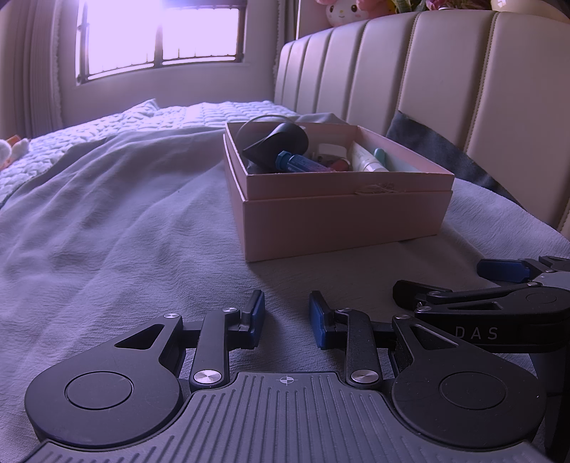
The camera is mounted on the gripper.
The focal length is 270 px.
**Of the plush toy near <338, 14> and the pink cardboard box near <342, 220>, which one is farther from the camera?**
The plush toy

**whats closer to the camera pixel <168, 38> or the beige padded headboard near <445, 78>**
The beige padded headboard near <445, 78>

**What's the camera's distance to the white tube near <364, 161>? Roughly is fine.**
290 millimeters

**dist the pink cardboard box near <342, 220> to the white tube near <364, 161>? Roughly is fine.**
125 millimeters

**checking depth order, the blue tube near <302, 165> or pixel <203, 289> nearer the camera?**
Pixel <203, 289>

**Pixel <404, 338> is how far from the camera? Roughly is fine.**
75 millimeters

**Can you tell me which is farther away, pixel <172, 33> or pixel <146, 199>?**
Pixel <172, 33>

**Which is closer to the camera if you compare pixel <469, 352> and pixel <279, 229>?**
Pixel <469, 352>

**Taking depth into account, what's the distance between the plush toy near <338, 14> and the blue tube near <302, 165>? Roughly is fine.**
1199 millimeters

